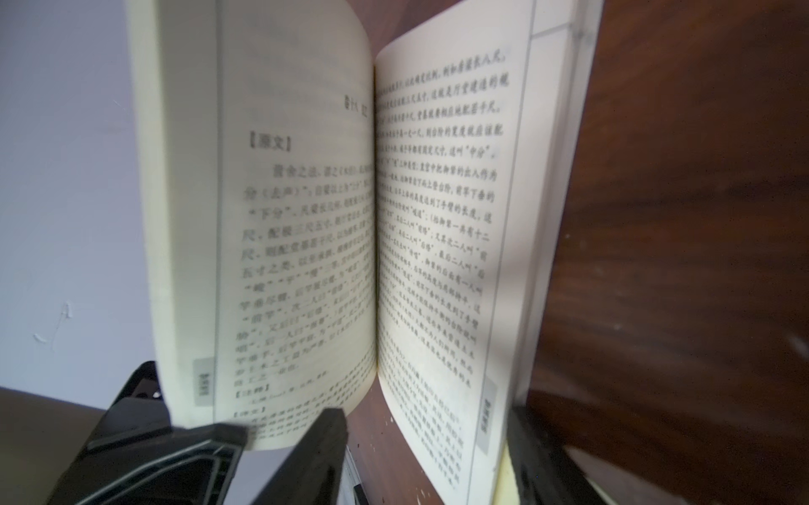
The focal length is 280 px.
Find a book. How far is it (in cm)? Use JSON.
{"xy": [355, 188], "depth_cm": 13.4}
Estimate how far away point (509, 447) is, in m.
0.09
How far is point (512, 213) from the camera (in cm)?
8.3
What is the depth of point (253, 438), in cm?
14.0
